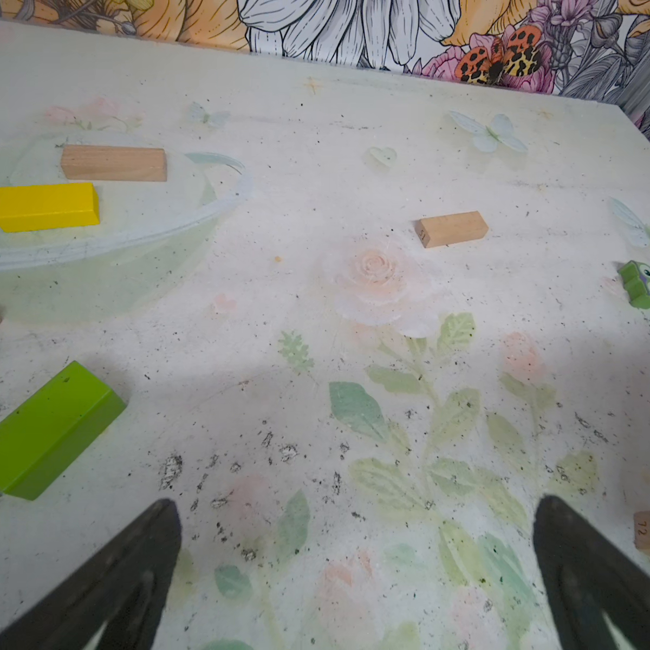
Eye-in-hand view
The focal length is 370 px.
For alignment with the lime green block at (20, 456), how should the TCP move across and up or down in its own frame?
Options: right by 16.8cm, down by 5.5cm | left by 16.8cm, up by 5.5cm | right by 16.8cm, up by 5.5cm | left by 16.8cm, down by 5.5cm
left by 16.8cm, down by 5.5cm
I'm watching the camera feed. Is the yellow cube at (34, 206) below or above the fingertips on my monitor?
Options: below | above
above
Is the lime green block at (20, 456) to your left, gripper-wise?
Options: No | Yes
Yes
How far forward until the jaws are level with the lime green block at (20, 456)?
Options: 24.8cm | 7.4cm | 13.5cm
7.4cm
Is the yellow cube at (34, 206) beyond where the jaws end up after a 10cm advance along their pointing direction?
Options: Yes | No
Yes
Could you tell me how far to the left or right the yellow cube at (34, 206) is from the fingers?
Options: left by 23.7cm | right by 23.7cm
left by 23.7cm
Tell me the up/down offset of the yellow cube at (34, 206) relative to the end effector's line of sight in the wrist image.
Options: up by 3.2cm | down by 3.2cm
up by 3.2cm
